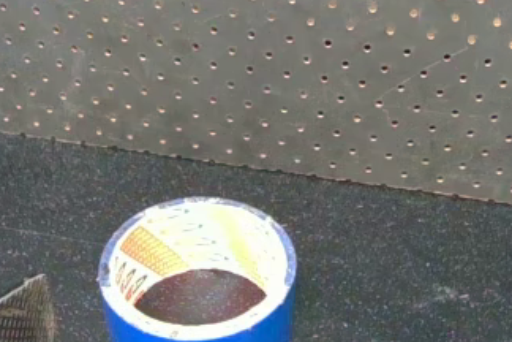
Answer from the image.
Taking the pegboard near x=479, y=19 as the starting point, is the tape roll up or down in the frame? Answer in JSON. Answer: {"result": "down"}
With the tape roll as the goal, is the required motion of the pegboard near x=479, y=19 to the left or to the right in the image? Answer in JSON. Answer: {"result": "left"}
depth check: moving the pegboard near x=479, y=19 to the tape roll, does it go closer to the camera or farther from it? Answer in JSON. Answer: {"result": "closer"}
